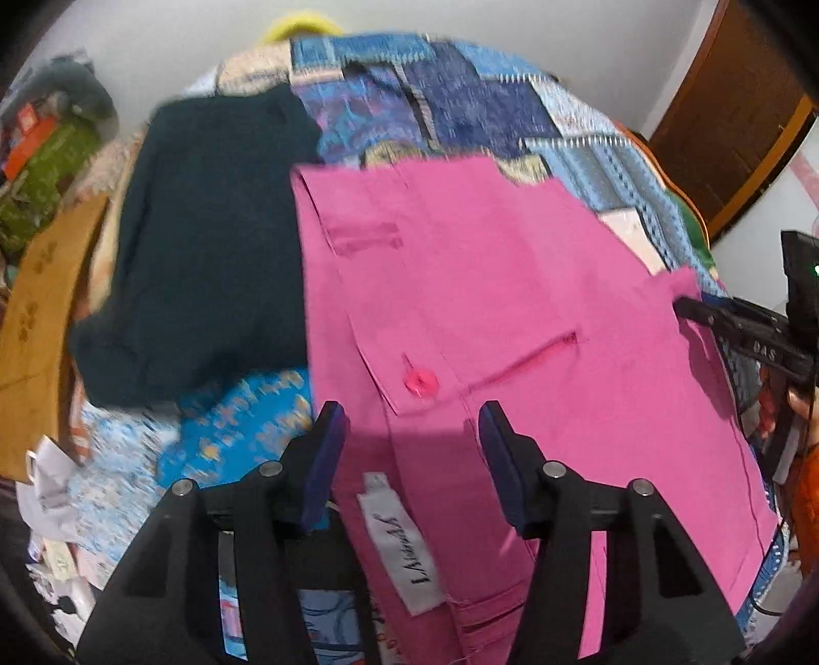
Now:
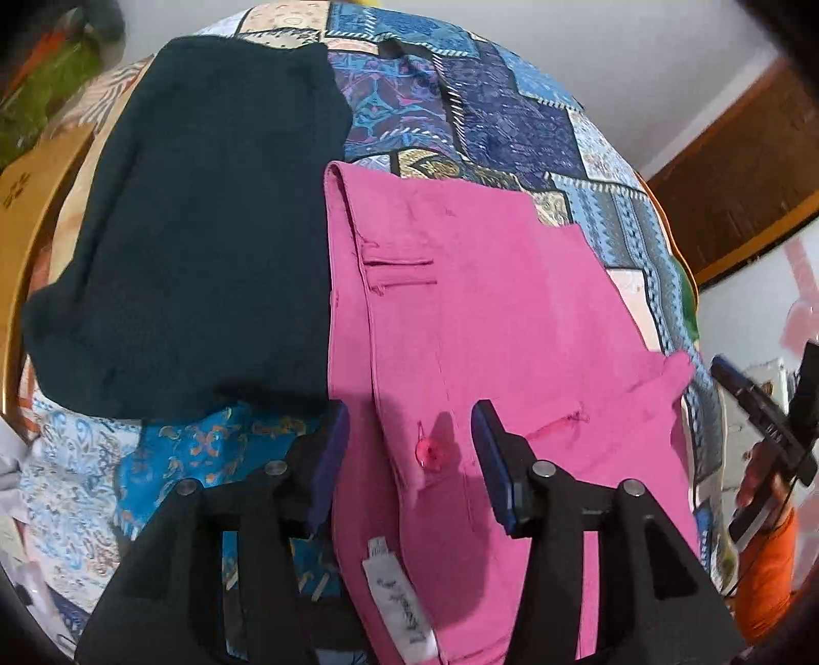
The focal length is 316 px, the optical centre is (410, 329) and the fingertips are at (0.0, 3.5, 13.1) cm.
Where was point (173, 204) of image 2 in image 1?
[183, 233]
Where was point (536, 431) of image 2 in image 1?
[530, 355]
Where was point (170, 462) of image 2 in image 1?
[200, 441]
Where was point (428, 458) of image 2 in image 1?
[419, 385]
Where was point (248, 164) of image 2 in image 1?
[238, 189]
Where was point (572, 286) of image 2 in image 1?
[550, 231]
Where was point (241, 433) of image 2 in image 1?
[254, 398]
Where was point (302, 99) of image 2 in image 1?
[278, 130]
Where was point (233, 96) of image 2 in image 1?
[221, 141]
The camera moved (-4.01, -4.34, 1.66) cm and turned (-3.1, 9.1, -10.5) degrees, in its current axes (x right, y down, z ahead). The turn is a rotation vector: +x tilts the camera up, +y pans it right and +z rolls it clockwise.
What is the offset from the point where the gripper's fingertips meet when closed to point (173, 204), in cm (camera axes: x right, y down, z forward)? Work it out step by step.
In image 1: (183, 233)
Lens distortion: too large to triangulate
Depth by eye: about 14.2 cm
Right of the camera: about -14.7 cm
Down from the camera: about -7.7 cm
From the fingertips = (right, down, depth) - fingertips = (-14.7, -7.7, 14.2) - (0.0, 3.5, 13.1) = (-14.7, -11.2, 1.1) cm
Between the fingers? no
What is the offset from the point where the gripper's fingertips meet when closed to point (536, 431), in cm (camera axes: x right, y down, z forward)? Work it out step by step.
In image 1: (530, 355)
Lens distortion: too large to triangulate
Depth by eye: about 16.9 cm
Right of the camera: about 7.4 cm
Down from the camera: about 6.1 cm
From the fingertips = (right, down, depth) - fingertips = (7.4, 6.1, 16.9) - (0.0, 3.5, 13.1) = (7.4, 2.6, 3.8) cm
Between the fingers? no
